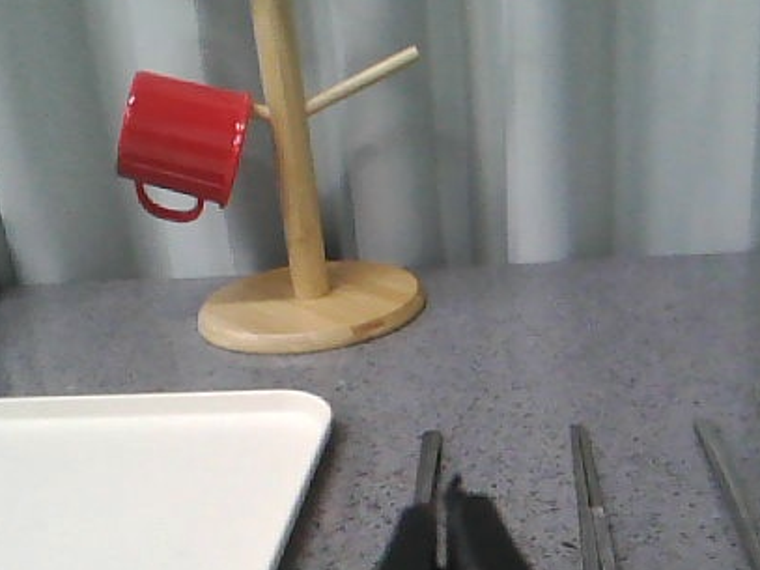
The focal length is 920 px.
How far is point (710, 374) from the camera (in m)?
0.486
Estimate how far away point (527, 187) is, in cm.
66.7
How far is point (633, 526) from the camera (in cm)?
36.8
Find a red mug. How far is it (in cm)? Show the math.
Position in the image: (182, 137)
Edges: (120, 137), (238, 163)
Size in pixels = √((238 - 120)² + (163 - 137)²) = 121 px
True size ≈ 6.8 cm
Distance from the camera = focal length × true size / size in pixels = 920 × 6.8 / 121 = 51.7 cm
